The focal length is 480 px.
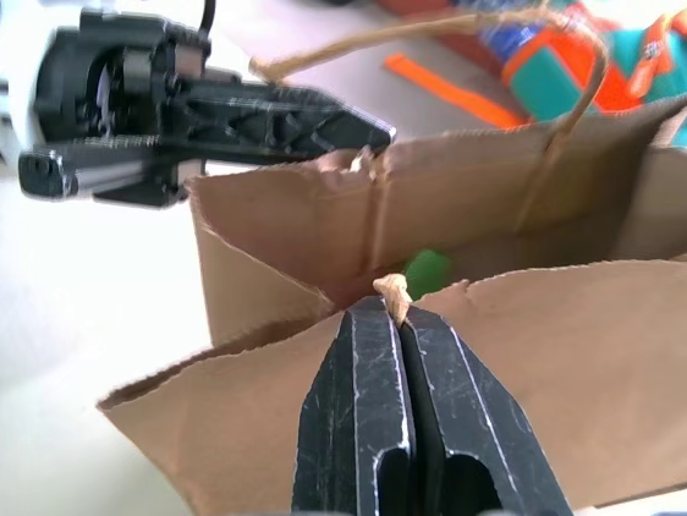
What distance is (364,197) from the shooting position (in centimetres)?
16.6

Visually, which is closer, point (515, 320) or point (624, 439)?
point (515, 320)

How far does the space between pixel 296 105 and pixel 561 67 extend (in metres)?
0.30

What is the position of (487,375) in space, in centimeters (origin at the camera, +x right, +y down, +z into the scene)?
(2.1, 1.7, 6.9)

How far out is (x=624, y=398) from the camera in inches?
5.88

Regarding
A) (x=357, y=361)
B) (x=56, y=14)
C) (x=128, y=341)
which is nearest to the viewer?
(x=357, y=361)

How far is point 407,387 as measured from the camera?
0.223 feet

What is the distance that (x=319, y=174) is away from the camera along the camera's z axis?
152mm

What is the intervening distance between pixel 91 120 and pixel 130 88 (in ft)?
0.06

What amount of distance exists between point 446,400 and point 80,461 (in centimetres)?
20.7

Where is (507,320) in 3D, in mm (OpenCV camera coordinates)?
(41, 16, 118)

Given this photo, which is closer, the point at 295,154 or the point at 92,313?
the point at 295,154

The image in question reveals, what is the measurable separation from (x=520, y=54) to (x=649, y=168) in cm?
26.0

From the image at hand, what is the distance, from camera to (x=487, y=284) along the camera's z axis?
0.389 feet

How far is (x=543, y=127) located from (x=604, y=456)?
116 millimetres

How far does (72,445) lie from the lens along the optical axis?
0.21 metres

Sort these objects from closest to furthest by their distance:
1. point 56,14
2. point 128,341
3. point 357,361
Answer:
point 357,361, point 56,14, point 128,341

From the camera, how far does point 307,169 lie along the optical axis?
0.492 ft

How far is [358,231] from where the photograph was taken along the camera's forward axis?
0.583ft

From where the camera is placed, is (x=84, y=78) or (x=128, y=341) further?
(x=128, y=341)

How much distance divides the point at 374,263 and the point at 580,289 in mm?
86

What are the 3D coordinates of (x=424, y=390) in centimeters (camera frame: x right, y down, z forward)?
(1.1, 1.9, 6.7)

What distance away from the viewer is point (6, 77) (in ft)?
0.48
